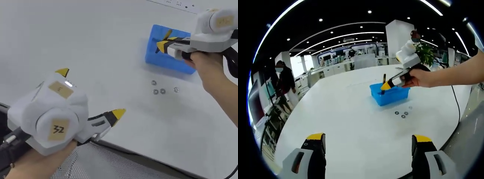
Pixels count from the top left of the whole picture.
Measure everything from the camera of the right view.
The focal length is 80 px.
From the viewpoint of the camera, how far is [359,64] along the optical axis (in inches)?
61.75

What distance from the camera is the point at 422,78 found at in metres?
0.201

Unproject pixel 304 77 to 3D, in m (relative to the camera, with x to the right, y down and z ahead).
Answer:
(-2.552, -0.734, 2.251)

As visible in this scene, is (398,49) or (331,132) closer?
(331,132)

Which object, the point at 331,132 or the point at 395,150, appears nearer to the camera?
the point at 395,150

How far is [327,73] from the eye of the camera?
2.333 meters

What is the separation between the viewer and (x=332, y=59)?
439.1 centimetres

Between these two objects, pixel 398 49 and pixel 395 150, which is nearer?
pixel 395 150

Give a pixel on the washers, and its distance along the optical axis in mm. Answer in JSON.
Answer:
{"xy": [403, 116], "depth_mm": 264}

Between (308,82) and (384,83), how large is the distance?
192.6cm

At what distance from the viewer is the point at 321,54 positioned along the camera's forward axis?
435.1cm

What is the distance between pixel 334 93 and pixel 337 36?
4464 millimetres

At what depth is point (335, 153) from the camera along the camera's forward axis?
0.550ft

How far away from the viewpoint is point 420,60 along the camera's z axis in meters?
0.190

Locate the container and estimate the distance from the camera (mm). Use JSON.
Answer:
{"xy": [392, 97], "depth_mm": 323}

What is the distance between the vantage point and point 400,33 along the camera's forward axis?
211.4 centimetres

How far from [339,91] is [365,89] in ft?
0.572

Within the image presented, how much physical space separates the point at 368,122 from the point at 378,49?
5473 millimetres

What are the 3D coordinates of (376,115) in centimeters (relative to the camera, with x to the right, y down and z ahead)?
(2.8, 7.2, 28.7)
